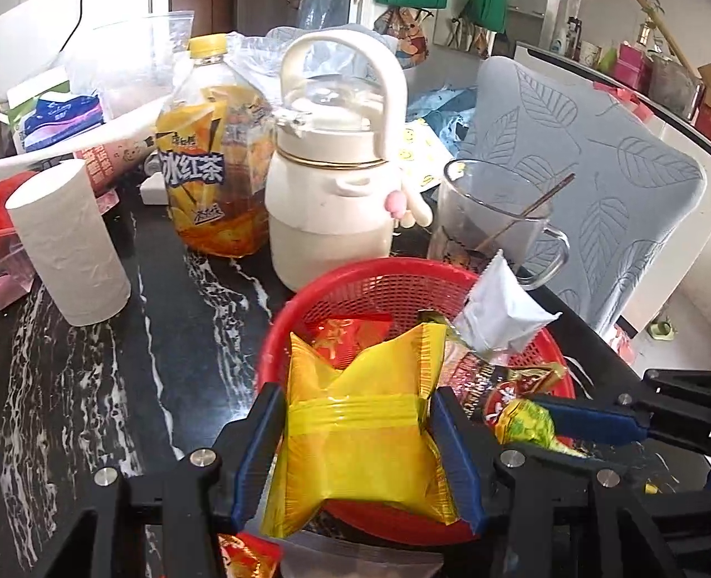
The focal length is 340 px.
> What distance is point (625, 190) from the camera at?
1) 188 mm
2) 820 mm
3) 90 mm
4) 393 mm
4
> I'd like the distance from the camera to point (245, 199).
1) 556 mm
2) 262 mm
2
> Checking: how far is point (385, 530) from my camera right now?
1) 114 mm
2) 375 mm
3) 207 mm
1
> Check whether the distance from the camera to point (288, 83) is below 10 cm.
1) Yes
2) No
2
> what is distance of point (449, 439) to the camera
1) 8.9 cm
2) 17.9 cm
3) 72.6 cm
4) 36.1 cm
1
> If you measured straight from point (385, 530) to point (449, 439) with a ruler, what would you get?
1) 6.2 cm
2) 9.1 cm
1
